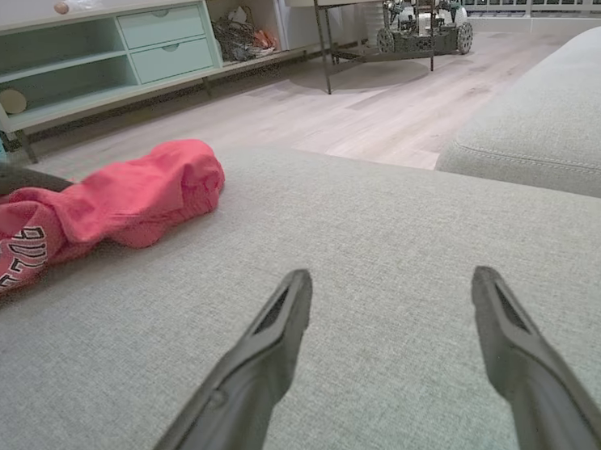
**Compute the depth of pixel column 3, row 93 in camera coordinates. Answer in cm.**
184.1 centimeters.

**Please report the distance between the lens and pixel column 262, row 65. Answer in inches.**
114.2 inches.

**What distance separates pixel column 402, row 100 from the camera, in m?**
1.899 meters.

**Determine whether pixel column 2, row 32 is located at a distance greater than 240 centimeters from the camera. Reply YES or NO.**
NO.

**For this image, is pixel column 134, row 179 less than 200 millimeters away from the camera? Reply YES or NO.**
NO.

